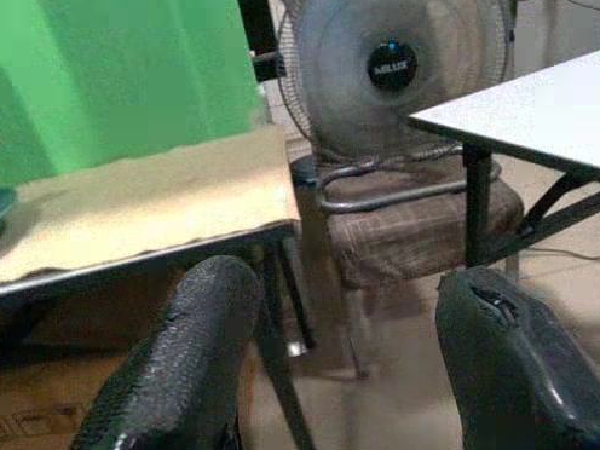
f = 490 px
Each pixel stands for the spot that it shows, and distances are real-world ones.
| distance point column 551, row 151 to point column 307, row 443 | 18.8 inches |
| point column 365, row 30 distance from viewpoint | 36.3 inches |
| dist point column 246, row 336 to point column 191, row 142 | 26.5 inches |
